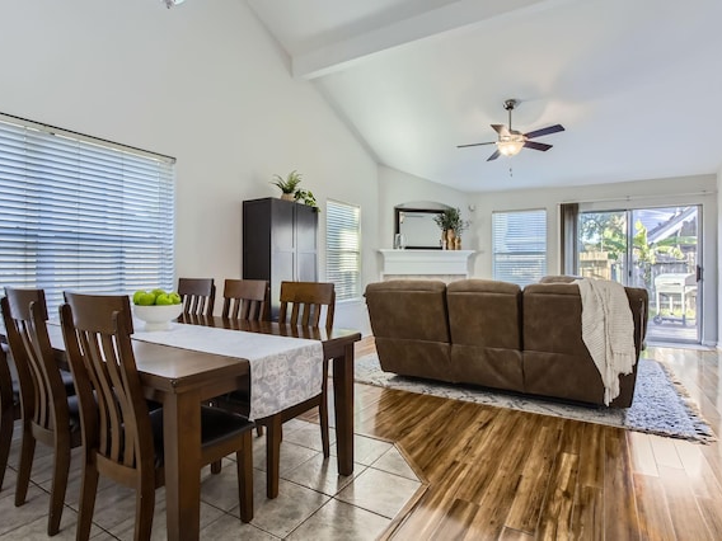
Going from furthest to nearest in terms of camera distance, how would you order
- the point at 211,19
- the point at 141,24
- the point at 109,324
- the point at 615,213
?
the point at 615,213 > the point at 211,19 > the point at 141,24 > the point at 109,324

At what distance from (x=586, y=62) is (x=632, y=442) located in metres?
3.41

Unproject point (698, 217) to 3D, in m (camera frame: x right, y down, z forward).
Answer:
(4.95, -0.77, 5.87)

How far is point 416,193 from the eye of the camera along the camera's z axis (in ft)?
23.1

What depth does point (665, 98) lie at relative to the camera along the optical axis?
168 inches

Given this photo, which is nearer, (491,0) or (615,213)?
(491,0)

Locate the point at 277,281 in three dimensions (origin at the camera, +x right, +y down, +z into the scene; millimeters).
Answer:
(-859, 112, 4255)

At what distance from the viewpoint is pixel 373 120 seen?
18.4 feet

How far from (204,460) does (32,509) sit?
1051 millimetres

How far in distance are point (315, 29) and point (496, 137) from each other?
270cm

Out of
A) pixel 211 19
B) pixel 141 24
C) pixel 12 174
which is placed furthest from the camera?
pixel 211 19

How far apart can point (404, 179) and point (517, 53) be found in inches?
124

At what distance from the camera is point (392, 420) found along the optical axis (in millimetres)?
2953

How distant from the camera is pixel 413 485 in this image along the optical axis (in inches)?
81.6

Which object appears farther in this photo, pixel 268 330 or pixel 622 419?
pixel 622 419

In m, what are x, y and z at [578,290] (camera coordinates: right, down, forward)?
(1.58, 0.14, 2.91)

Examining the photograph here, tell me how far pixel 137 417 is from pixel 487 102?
15.3 ft

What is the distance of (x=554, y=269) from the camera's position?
681 centimetres

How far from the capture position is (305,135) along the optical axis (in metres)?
5.18

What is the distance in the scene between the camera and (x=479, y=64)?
4.20 metres

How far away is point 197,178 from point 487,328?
298 centimetres

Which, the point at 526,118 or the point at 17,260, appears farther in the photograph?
the point at 526,118

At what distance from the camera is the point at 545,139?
17.5ft
